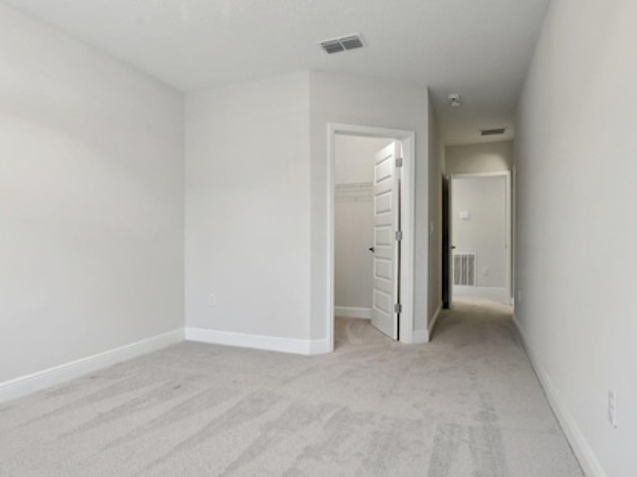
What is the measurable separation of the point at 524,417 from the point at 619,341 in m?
1.13

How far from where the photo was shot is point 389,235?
179 inches

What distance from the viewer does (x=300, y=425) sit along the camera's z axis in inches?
92.3

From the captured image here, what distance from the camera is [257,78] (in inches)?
155

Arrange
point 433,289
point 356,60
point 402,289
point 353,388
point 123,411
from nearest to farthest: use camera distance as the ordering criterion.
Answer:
point 123,411 → point 353,388 → point 356,60 → point 402,289 → point 433,289

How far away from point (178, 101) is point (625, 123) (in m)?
3.62

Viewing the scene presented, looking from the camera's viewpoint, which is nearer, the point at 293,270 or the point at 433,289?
the point at 293,270

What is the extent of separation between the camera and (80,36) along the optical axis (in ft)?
9.55

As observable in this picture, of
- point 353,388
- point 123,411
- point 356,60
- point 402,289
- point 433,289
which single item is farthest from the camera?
point 433,289

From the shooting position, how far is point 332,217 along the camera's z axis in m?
3.94

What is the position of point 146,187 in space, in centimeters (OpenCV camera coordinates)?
(-154, -45, 369)

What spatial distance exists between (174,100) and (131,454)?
3244 millimetres

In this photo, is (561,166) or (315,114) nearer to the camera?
(561,166)

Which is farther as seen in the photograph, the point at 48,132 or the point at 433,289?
the point at 433,289

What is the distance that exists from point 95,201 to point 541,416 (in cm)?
323

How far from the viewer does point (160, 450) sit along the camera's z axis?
6.48 ft

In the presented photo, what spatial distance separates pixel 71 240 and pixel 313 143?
213cm

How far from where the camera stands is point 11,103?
249 centimetres

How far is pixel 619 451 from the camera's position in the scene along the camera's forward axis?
165cm

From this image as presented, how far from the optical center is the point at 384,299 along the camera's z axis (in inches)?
188

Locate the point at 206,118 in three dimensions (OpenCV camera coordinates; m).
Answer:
(-1.12, -1.18, 4.17)

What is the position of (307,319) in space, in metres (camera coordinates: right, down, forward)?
(-0.12, 0.71, 3.85)

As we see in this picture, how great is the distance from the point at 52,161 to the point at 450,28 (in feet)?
9.51
